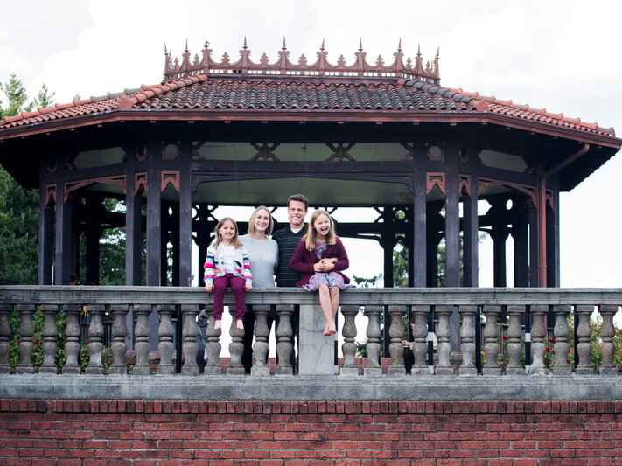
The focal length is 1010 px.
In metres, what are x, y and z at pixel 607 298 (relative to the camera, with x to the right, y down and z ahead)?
(3.00, 0.66, 10.20)

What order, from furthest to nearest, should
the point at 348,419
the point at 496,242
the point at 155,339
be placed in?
the point at 496,242 → the point at 155,339 → the point at 348,419

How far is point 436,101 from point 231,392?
8.33 metres

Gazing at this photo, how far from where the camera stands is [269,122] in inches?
622

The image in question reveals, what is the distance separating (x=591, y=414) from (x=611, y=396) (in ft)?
0.95

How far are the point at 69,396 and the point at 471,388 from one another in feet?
12.9

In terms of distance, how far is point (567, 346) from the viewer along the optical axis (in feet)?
33.4

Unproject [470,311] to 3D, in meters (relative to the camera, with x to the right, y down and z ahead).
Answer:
(1.59, 0.79, 10.06)

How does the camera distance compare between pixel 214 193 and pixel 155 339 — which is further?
pixel 214 193

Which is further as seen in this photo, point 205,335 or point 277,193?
point 277,193

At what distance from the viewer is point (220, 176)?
16548 mm

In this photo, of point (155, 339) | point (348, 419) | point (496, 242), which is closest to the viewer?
point (348, 419)

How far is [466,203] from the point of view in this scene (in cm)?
1686

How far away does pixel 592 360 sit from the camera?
43.6 feet

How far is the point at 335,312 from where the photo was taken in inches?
392

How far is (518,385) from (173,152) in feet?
27.7

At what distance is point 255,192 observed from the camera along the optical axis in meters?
20.9

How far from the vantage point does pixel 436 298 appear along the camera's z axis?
10.1 metres

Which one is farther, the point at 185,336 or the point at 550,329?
the point at 550,329

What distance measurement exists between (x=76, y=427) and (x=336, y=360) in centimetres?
264

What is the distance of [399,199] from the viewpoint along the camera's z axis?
69.8 ft

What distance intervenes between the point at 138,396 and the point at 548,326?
932 centimetres

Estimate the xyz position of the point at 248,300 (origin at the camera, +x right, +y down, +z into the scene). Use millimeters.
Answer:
(-623, 666, 9940)
